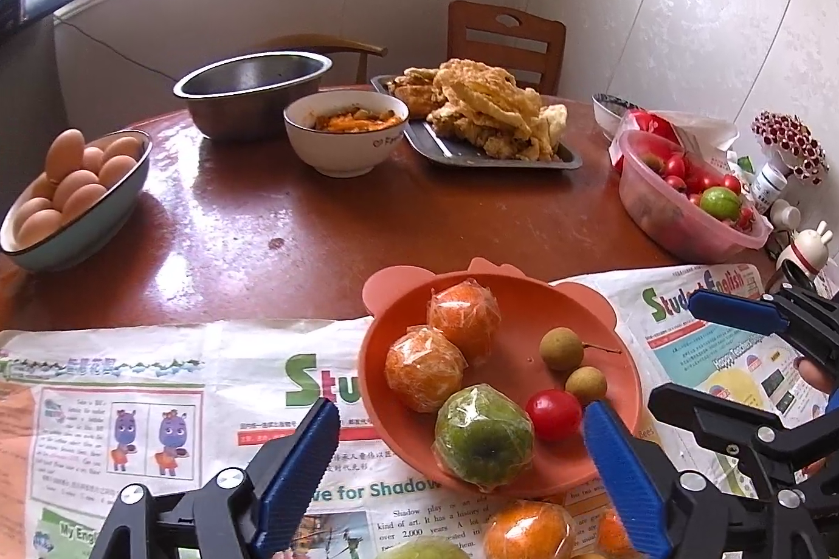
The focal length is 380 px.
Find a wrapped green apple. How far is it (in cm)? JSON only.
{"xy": [483, 436], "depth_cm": 14.0}
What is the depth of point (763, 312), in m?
0.149
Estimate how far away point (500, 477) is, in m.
0.140
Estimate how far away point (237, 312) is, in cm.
20.5
